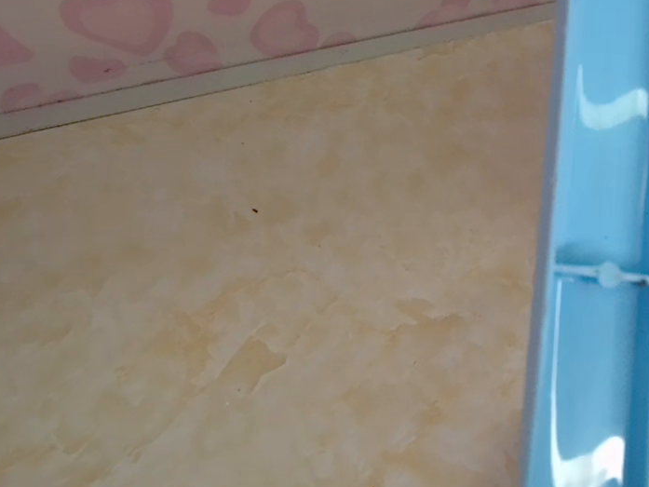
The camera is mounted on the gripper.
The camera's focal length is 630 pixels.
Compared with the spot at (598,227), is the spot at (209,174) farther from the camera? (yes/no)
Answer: Yes.
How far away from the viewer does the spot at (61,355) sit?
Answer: 47.9 cm.
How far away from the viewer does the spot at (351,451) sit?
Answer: 43.3 cm.
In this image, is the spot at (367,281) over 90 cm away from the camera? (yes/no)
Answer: No.
